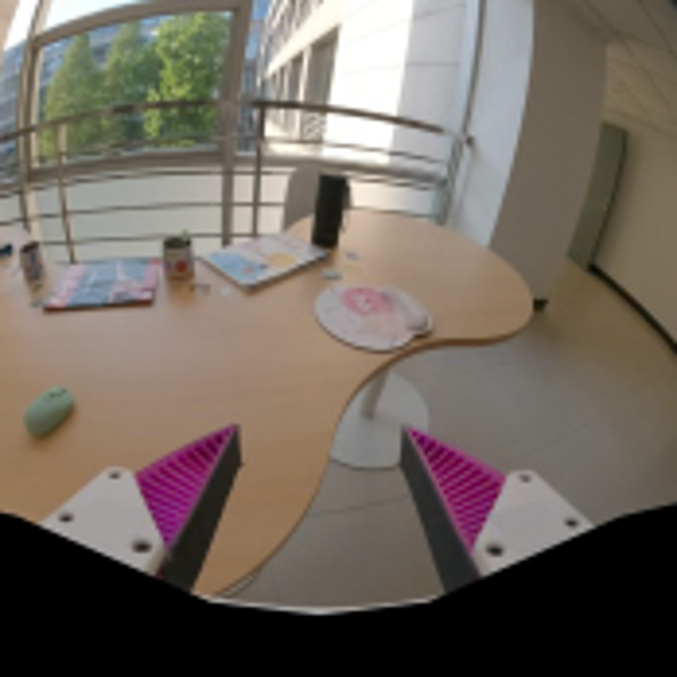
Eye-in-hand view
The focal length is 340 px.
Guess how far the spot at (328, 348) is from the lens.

61.3 centimetres.

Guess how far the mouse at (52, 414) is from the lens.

34.7 centimetres.

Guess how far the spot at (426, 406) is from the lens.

154.2 centimetres.

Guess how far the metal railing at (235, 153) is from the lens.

170.9 centimetres.

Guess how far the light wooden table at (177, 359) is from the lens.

52.3 centimetres.

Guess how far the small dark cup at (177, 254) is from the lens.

65.5 centimetres.

